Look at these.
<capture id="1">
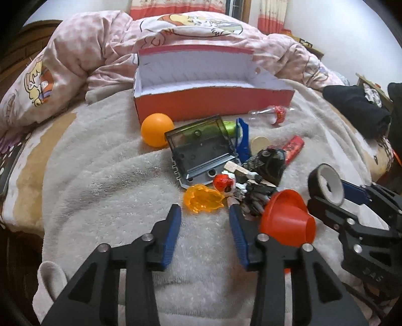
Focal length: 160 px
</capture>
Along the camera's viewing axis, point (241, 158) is 16.2 centimetres out.
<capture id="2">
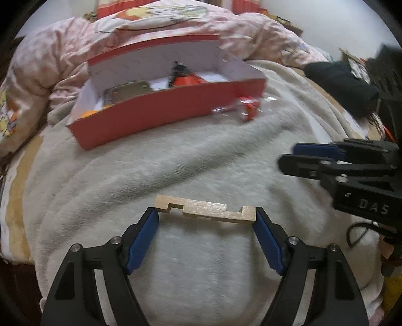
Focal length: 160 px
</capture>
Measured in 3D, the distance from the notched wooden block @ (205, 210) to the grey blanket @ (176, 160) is 5.8 centimetres.
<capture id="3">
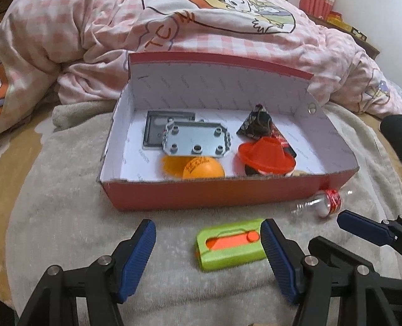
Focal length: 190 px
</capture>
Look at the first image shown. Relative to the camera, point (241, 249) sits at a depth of 7.6 centimetres.
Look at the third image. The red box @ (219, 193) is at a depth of 16.2 centimetres.
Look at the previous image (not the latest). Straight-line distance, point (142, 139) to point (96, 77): 19.9 centimetres.
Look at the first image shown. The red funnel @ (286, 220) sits 9.1 centimetres from the camera.
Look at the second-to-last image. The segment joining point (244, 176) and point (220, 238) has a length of 6.6 centimetres.
